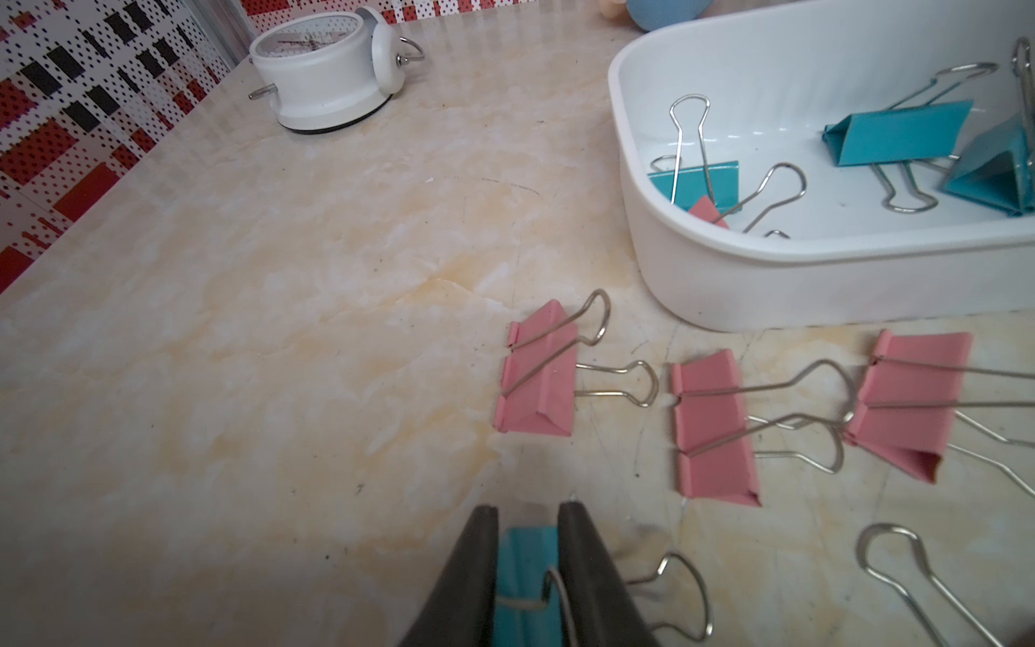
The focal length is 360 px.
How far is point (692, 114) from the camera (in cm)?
22.9
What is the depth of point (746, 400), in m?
0.15
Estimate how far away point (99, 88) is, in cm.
37.9
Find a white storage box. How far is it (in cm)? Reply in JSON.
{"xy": [803, 63], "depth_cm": 21.0}
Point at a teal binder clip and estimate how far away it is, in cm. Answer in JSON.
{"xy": [907, 133], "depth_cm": 19.9}
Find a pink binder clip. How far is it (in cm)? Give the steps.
Position in the image: (717, 459)
Edges: (675, 421), (839, 437)
Apparent size = sqrt((839 - 675)^2 + (437 - 421)^2) = 165 px
Physical size: about 6.1 cm
Distance from the camera = focal length * physical size / apparent size = 360 * 6.1 / 165 = 13.3 cm
